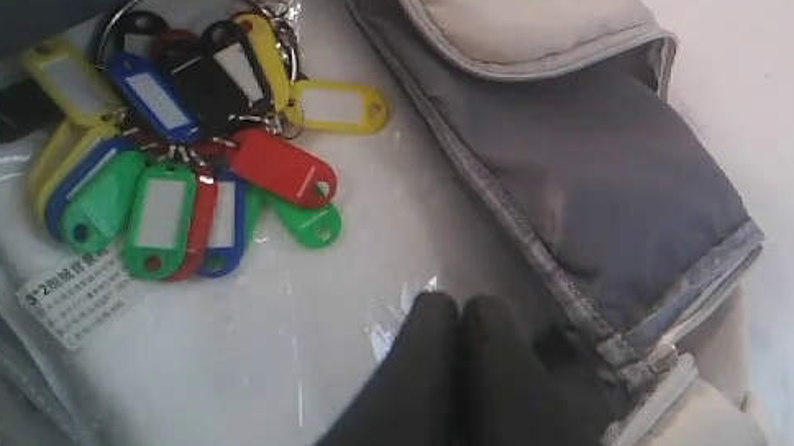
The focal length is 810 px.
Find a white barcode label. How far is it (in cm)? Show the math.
Location: (86, 291)
Opposite edges: (61, 262), (106, 321)
Span in the image = √((106 - 61)² + (321 - 262)²) = 74 px
Real span ≈ 2.7 cm
Depth = focal length × real span / span in the image = 810 × 2.7 / 74 = 29.6 cm
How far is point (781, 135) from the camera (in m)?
0.53
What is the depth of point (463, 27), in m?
0.35
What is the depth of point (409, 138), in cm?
36.4
